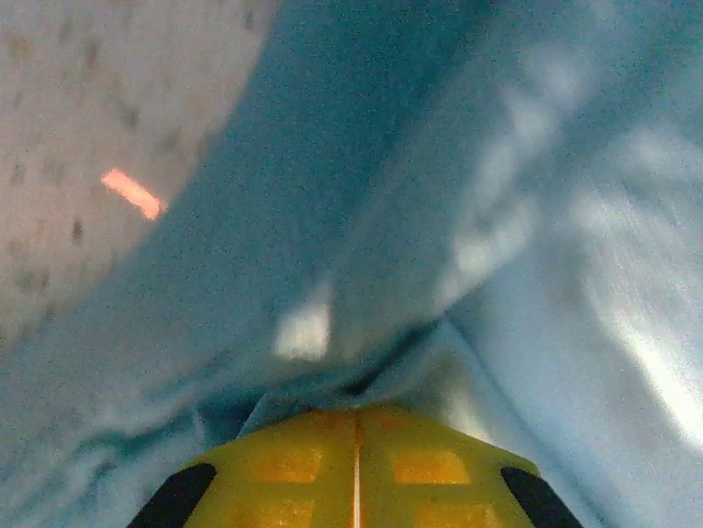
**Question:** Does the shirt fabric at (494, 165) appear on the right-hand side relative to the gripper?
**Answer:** Yes

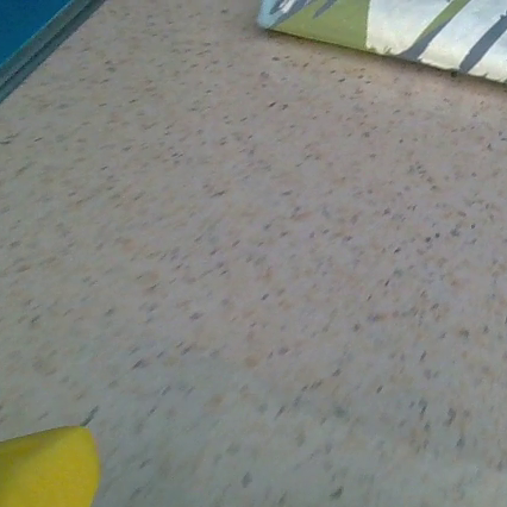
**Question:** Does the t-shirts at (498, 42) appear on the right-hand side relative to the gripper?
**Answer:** Yes

